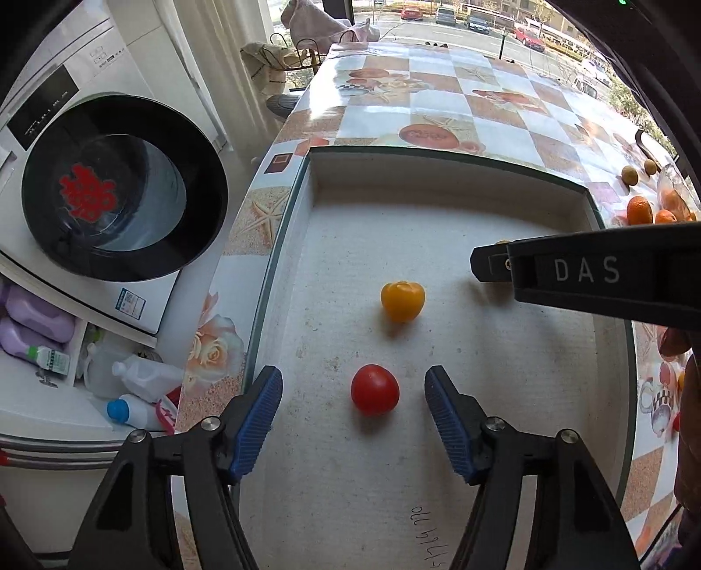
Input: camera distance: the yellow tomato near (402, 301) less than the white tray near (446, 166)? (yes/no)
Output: Yes
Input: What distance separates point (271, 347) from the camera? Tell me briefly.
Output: Looks like 131 mm.
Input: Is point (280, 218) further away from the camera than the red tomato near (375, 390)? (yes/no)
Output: Yes
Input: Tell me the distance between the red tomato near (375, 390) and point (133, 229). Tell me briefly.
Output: That's roughly 751 mm.
